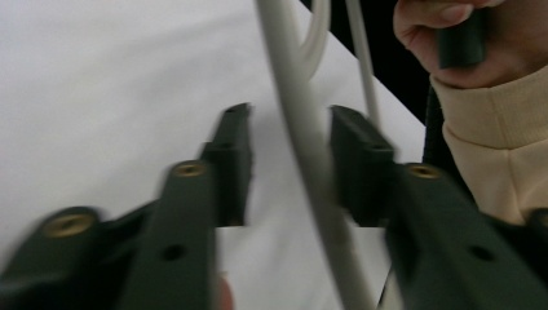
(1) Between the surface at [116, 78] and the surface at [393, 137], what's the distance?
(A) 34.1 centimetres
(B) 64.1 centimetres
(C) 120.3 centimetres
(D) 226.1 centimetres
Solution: A
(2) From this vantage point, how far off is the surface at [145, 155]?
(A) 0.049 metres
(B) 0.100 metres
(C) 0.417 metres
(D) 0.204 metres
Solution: D
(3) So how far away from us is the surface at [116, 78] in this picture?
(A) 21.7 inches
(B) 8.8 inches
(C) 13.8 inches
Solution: B
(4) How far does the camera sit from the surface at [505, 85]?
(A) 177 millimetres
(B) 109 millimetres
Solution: A
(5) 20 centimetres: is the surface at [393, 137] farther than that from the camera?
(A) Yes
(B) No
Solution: A
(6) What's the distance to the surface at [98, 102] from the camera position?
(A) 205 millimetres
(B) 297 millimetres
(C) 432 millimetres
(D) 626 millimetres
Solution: A
